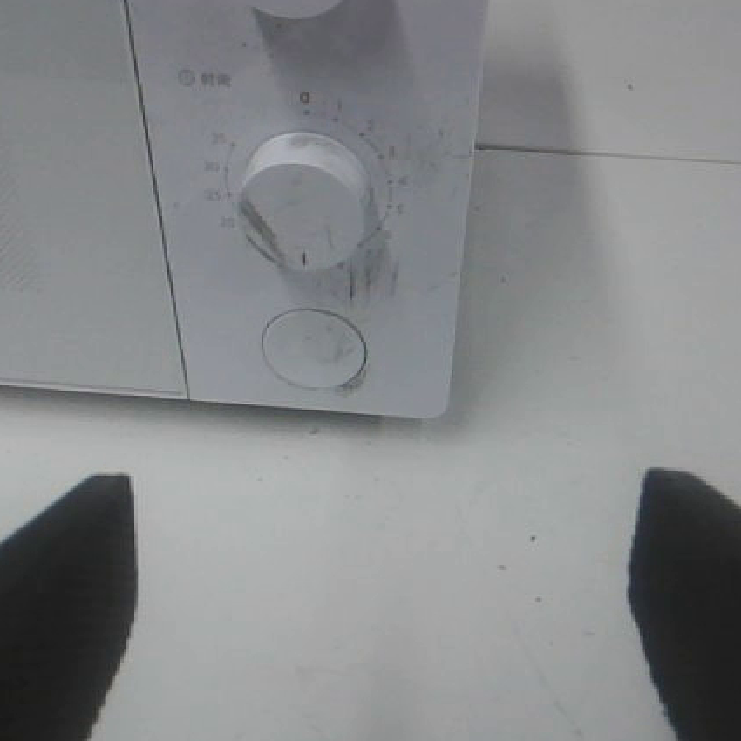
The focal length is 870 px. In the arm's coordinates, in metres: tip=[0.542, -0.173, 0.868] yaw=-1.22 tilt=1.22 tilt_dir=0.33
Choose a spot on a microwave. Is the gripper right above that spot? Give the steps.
Microwave: at (154, 159)
Where the gripper would land: below the image
Gap right in the image: about -0.062 m
Gap up in the image: about 0.150 m
Image right, in the arm's axes = (cos(yaw), sin(yaw)) = (cos(-1.22), sin(-1.22)) = (0.344, -0.939)
Image up, in the arm's axes = (-sin(yaw), cos(yaw)) = (0.939, 0.344)
Move = gap right * image right + gap up * image up = -0.062 * (0.344, -0.939) + 0.150 * (0.939, 0.344) = (0.120, 0.110) m
Target = tip + move = (0.542, -0.173) + (0.120, 0.110) = (0.662, -0.063) m
Length of the move = sqrt(0.120^2 + 0.110^2) = 0.163 m
Lined up (within 0.02 m)? 0.163 >= 0.02, so no
